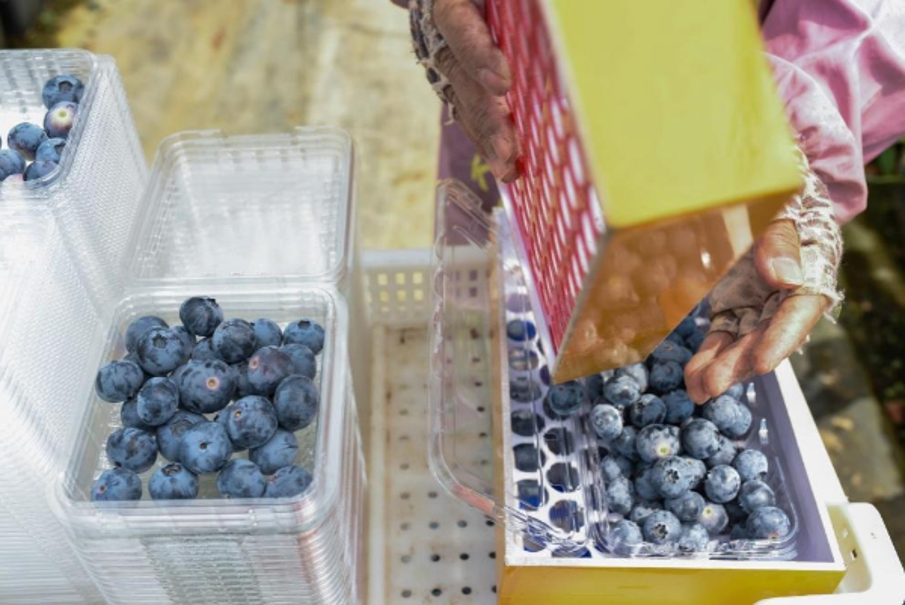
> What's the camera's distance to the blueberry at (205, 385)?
about 42.8 centimeters
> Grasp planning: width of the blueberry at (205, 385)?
about 1.9 centimeters
